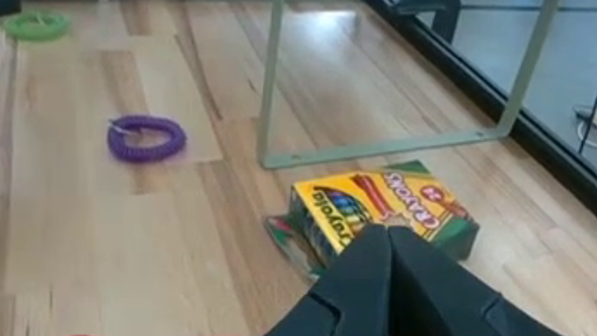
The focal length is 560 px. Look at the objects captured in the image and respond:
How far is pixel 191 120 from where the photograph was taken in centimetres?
44.3

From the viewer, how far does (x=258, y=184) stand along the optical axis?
1.282 ft

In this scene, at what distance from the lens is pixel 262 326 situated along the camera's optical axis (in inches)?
11.75

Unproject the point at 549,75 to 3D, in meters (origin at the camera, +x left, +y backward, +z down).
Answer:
(-1.221, -2.625, -0.450)

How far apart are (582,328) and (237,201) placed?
0.225 metres

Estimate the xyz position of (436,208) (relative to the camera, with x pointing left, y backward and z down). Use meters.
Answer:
(-0.087, -0.348, 0.025)

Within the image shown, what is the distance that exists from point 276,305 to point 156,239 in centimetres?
8.3

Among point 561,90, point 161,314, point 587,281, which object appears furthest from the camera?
point 561,90

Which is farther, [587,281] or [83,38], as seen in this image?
[83,38]

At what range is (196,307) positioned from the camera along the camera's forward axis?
0.303 m

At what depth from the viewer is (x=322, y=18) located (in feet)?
2.118

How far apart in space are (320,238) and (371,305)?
255mm

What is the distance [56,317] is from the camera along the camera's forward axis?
288 millimetres

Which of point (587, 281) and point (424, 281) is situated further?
point (587, 281)

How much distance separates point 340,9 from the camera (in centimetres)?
67.3

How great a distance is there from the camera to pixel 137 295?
305 mm

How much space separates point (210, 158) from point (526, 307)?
0.233 m

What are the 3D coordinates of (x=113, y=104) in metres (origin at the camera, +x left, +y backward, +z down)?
(0.143, -0.447, -0.050)

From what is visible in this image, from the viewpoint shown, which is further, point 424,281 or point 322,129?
point 322,129

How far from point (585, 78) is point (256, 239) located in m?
2.770

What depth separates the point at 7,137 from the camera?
0.397 metres

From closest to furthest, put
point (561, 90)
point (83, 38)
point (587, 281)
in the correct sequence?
point (587, 281) < point (83, 38) < point (561, 90)

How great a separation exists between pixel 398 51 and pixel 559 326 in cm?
35.8
